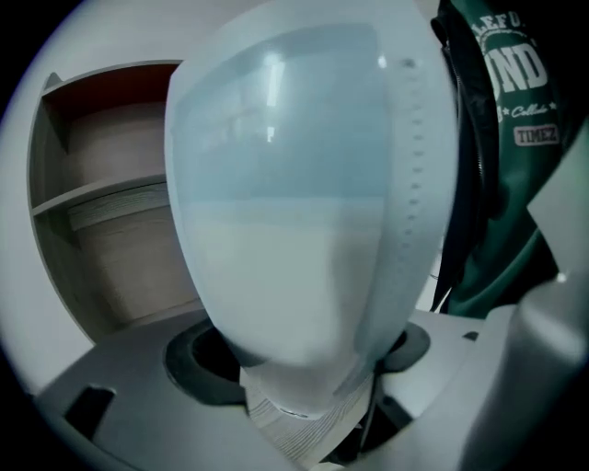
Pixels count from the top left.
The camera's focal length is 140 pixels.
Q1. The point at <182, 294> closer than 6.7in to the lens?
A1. No.

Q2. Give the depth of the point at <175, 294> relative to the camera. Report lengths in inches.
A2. 11.9in.

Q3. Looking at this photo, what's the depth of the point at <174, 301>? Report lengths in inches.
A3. 11.9in.

